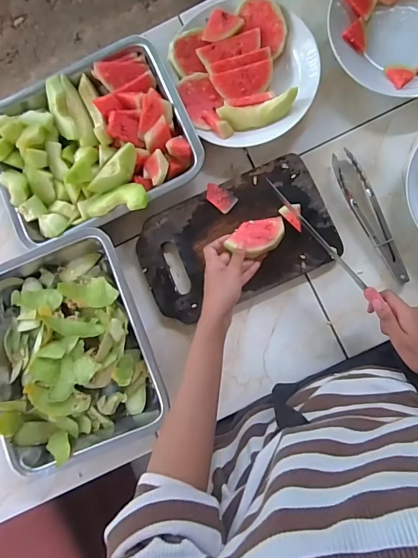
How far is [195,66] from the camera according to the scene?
55.9 cm

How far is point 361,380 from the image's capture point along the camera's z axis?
0.443 meters

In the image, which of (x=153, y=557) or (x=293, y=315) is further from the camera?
(x=293, y=315)

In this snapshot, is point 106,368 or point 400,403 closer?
point 400,403

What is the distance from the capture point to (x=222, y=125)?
544 mm

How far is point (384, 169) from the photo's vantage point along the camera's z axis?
0.535 meters

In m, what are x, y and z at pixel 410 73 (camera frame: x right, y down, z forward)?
(0.290, -0.296, 0.498)

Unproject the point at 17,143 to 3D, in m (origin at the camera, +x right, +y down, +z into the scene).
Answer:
(-0.275, -0.204, 0.587)

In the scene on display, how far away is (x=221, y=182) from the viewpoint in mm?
592

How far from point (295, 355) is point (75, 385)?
31.7cm

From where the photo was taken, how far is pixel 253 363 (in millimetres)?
581

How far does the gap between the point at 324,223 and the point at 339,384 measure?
0.730 ft

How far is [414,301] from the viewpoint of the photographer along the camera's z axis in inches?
20.98

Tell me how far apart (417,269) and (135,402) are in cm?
45.4

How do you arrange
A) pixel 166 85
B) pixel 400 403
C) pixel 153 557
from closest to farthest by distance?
pixel 153 557 < pixel 400 403 < pixel 166 85

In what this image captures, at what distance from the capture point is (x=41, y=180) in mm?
598

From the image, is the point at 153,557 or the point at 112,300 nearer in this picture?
the point at 153,557

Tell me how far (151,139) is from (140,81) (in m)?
0.103

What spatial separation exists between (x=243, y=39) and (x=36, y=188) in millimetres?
379

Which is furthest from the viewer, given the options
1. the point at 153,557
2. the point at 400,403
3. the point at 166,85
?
the point at 166,85

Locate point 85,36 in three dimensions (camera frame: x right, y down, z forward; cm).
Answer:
(-49.9, -100.4, 156.5)

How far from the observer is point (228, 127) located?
54.5cm

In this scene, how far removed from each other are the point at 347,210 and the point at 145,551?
454 mm
